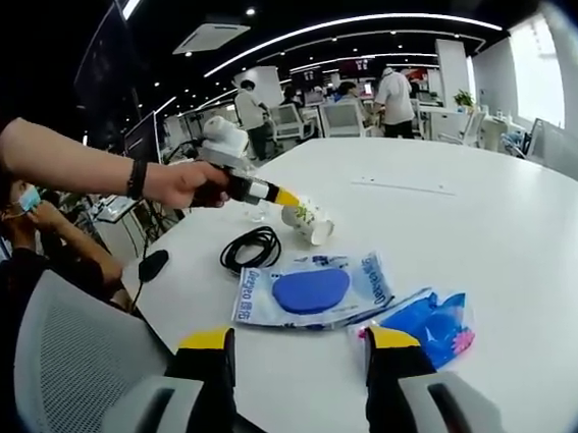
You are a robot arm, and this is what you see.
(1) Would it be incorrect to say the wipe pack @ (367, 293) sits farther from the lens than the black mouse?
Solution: Yes
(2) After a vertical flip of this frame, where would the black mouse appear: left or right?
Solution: Left
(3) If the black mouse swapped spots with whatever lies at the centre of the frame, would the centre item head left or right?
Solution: Left
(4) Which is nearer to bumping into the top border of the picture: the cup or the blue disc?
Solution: The cup
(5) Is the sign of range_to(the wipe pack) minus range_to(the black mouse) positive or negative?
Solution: Negative
